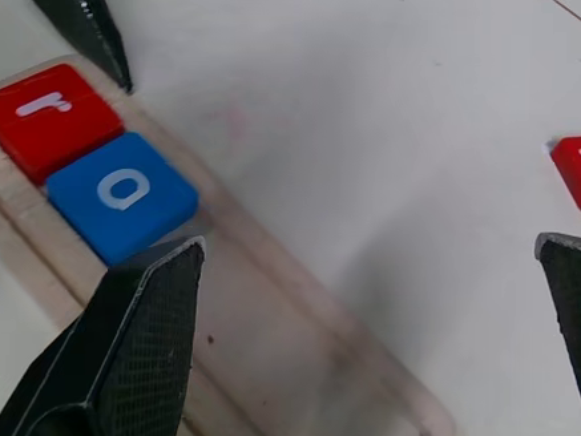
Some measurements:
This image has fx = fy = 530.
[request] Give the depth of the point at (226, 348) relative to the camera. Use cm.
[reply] 16.0 centimeters
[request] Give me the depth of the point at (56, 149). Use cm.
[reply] 16.9 centimeters
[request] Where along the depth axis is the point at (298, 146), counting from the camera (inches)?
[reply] 8.4 inches
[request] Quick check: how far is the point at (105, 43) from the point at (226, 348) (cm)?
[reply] 11.7 centimeters
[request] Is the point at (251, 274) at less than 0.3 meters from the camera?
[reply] yes
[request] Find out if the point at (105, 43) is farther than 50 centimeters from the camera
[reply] no
